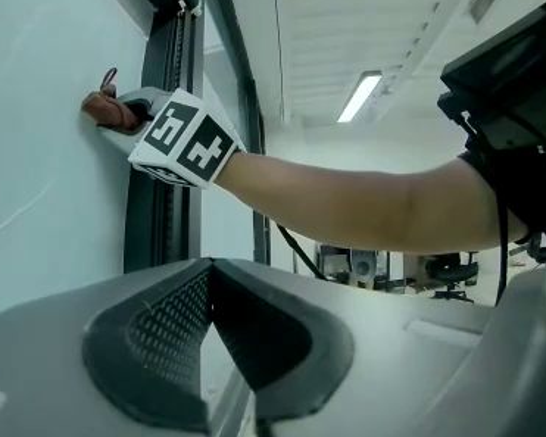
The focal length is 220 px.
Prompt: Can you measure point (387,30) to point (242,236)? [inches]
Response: They're about 92.8 inches apart.

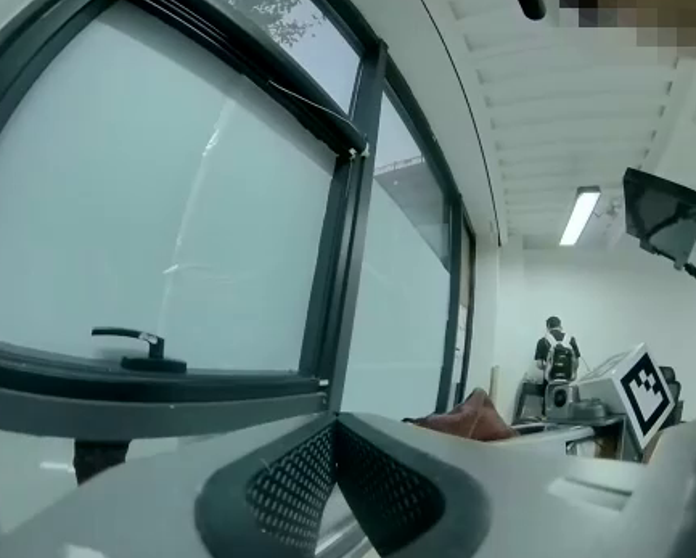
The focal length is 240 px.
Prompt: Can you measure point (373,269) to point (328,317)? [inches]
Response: They're about 16.8 inches apart.

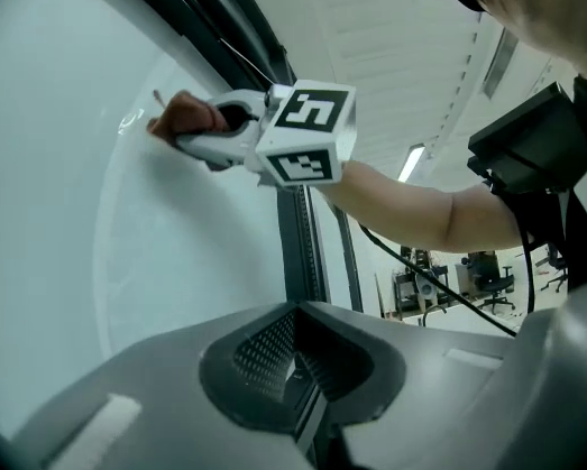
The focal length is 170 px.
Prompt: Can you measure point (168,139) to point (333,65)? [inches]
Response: They're about 62.8 inches apart.

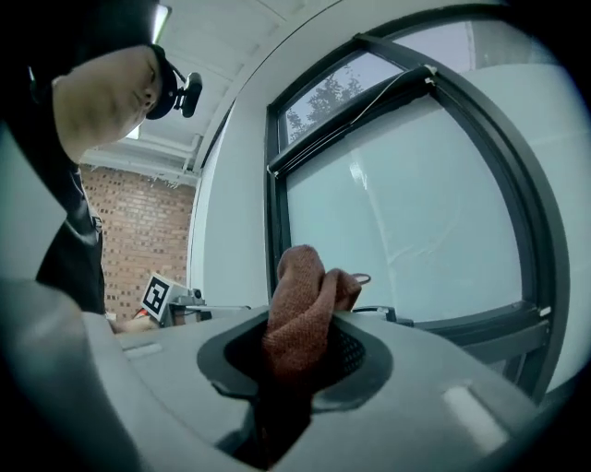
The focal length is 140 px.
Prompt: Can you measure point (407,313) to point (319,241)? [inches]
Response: They're about 15.9 inches apart.

